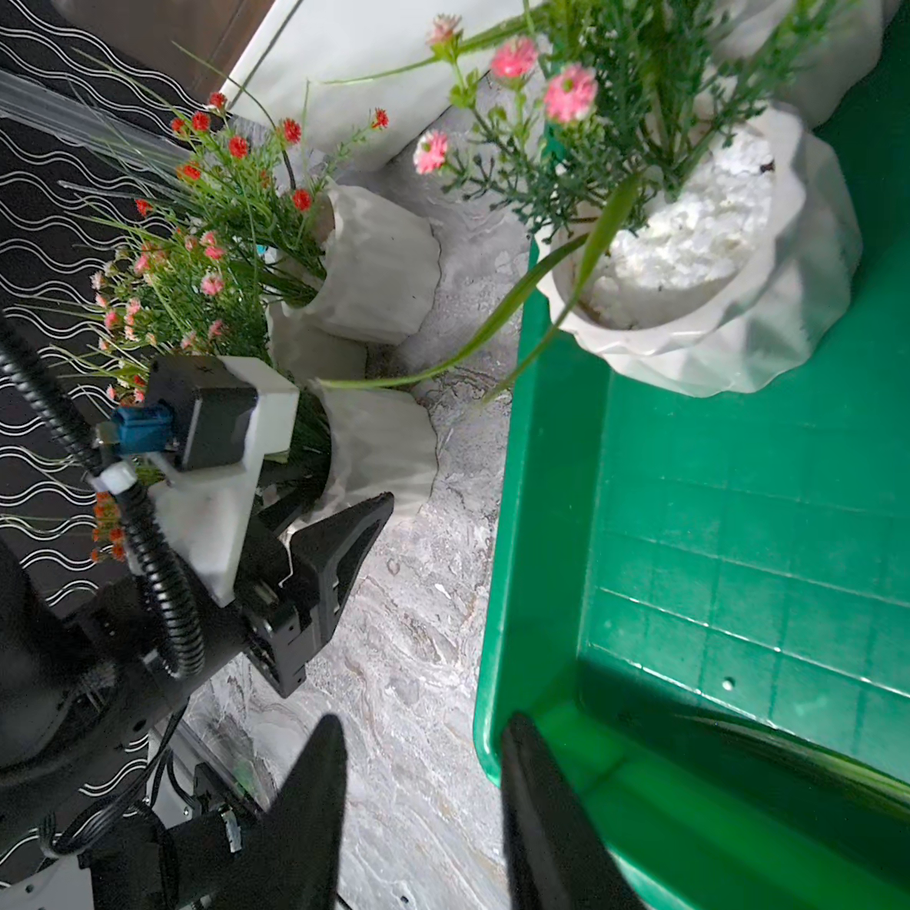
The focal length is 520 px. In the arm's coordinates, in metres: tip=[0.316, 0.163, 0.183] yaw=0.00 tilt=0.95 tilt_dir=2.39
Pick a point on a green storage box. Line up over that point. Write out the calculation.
Green storage box: at (876, 555)
Where the gripper would land: (729, 623)
Gap right in the picture: about 0.049 m
Gap up in the picture: about 0.028 m
Picture right, in the arm's axes = (cos(yaw), sin(yaw)) = (cos(0.00), sin(0.00)) = (1.000, 0.000)
Picture up, in the arm's axes = (-sin(yaw), cos(yaw)) = (0.000, 1.000)
Move = gap right * picture right + gap up * picture up = 0.049 * (1.000, 0.000) + 0.028 * (0.000, 1.000) = (0.049, 0.028) m
Goal = tip + move = (0.316, 0.163) + (0.049, 0.028) = (0.365, 0.191) m
Distance to move = sqrt(0.049^2 + 0.028^2) = 0.056 m
Lined up before moving (within 0.02 m)? 0.056 >= 0.02, so no
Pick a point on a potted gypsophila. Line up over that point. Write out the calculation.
Potted gypsophila: at (641, 155)
Where the gripper would land: (729, 623)
Gap right in the picture: about 0.017 m (as if seen from straight overhead; perspective puts the point's pixel left of the landing spot)
Gap up in the picture: about 0.133 m
Picture right, in the arm's axes = (cos(yaw), sin(yaw)) = (cos(0.00), sin(0.00)) = (1.000, 0.000)
Picture up, in the arm's axes = (-sin(yaw), cos(yaw)) = (0.000, 1.000)
Move = gap right * picture right + gap up * picture up = 0.017 * (1.000, 0.000) + 0.133 * (0.000, 1.000) = (0.017, 0.133) m
Goal = tip + move = (0.316, 0.163) + (0.017, 0.133) = (0.333, 0.296) m
Distance to move = sqrt(0.017^2 + 0.133^2) = 0.134 m
Lined up before moving (within 0.02 m)? 0.134 >= 0.02, so no
